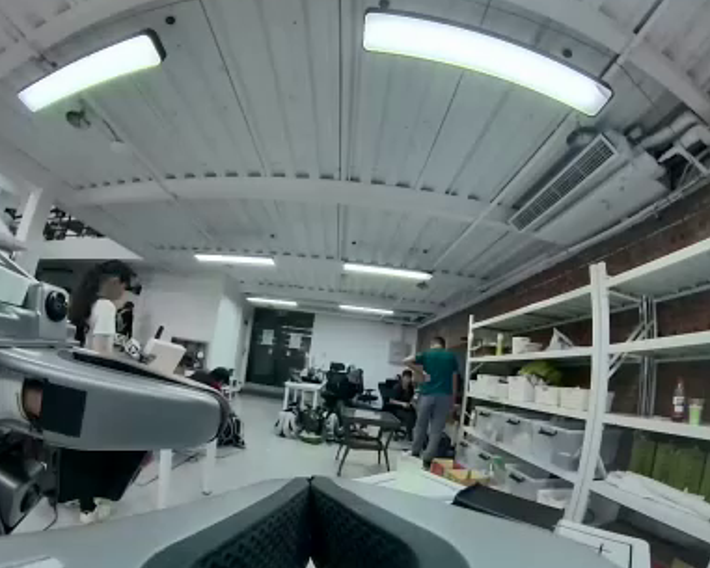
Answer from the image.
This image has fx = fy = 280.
**Point to any container, then give the depth in feet. Format: JSON**
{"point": [515, 503], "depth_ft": 2}

**What is the depth value of the surface at (226, 278)? In feet, please. Roughly is fine. Format: JSON**
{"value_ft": 18}

